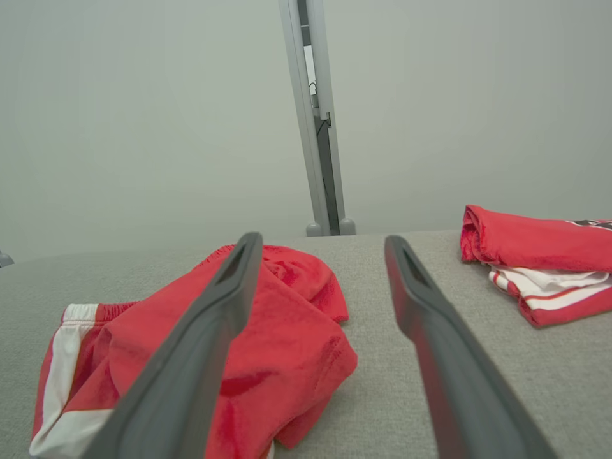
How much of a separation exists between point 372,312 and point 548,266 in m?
0.168

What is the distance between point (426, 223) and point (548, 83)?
1.242 ft

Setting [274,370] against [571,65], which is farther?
[571,65]

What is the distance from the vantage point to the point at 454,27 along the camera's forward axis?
601 millimetres

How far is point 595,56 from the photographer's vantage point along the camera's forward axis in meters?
0.570

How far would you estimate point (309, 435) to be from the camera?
184 mm

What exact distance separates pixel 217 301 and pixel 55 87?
0.994m

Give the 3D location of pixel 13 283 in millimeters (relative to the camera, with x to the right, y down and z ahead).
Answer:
(-433, 80, 468)

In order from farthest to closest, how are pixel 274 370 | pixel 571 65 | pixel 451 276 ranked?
1. pixel 571 65
2. pixel 451 276
3. pixel 274 370

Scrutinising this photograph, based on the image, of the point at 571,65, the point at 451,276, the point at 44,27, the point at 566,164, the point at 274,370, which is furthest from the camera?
the point at 44,27

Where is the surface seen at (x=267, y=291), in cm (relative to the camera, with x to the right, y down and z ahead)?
(-2.4, 3.8, 19.3)

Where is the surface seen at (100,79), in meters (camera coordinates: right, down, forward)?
(-0.476, -0.348, 0.765)

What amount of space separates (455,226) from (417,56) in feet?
1.301

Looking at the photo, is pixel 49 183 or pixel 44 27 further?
pixel 49 183

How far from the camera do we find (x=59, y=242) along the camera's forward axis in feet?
3.286

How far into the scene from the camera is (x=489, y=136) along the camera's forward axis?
0.667m

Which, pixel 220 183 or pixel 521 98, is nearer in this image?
pixel 521 98

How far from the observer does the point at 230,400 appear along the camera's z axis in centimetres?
17.3

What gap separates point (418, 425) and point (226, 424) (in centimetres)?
11.5

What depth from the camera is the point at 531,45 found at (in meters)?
0.586

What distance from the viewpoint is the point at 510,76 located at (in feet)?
2.012

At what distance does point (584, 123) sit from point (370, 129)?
0.458m

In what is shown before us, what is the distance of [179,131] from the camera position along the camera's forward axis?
0.783 m
